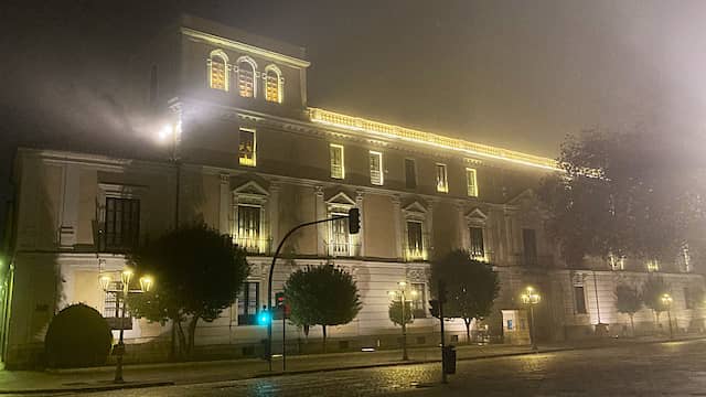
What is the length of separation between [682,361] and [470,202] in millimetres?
24907

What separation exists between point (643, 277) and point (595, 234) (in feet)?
110

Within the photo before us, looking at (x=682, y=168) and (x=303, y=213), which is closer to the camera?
(x=682, y=168)

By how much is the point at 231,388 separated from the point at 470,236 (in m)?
32.9

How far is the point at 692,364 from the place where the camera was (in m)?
25.3

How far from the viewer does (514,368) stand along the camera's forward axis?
2594cm

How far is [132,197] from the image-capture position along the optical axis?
112ft

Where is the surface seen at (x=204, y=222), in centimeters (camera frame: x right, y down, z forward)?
(-855, 137, 3584)

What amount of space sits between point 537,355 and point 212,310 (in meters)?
18.6

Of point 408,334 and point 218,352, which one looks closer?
point 218,352

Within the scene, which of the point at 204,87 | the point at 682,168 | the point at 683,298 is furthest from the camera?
the point at 683,298

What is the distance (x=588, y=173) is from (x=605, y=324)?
24.4 metres

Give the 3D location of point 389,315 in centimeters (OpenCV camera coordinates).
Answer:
(254, 808, 4278)

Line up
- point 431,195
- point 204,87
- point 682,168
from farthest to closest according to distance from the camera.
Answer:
1. point 431,195
2. point 204,87
3. point 682,168

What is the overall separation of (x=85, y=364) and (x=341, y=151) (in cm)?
2195

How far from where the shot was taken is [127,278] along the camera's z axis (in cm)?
2452

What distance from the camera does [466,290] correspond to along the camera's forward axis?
1724 inches

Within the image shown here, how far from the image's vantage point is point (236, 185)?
37.6m

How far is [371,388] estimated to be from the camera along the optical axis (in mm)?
19188

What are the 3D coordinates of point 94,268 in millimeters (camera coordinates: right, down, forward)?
(-13277, 3595, 31906)

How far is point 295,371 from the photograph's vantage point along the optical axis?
27234 millimetres

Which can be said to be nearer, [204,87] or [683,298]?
[204,87]

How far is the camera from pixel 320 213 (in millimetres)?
41344
